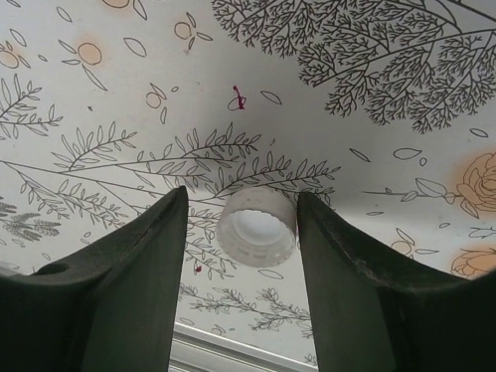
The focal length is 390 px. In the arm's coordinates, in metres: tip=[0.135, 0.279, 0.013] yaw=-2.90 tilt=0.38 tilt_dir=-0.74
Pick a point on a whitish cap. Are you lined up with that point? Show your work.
Whitish cap: at (257, 229)
Going straight down, the gripper lands at: (241, 197)
Offset right in the image ≈ 0.009 m
Offset up in the image ≈ -0.004 m
Image right, in the arm's axes = (cos(yaw), sin(yaw)) = (cos(-2.90), sin(-2.90)) = (-0.971, -0.239)
Image up, in the arm's axes = (-sin(yaw), cos(yaw)) = (0.239, -0.971)
Move = offset right × image right + offset up × image up = 0.009 × (-0.971, -0.239) + (-0.004) × (0.239, -0.971) = (-0.010, 0.002) m
Goal = tip + move = (0.135, 0.279) + (-0.010, 0.002) = (0.125, 0.281) m
Distance to move = √((-0.010)² + 0.002²) = 0.010 m
Lined up (within 0.02 m)? 0.010 < 0.02, so yes
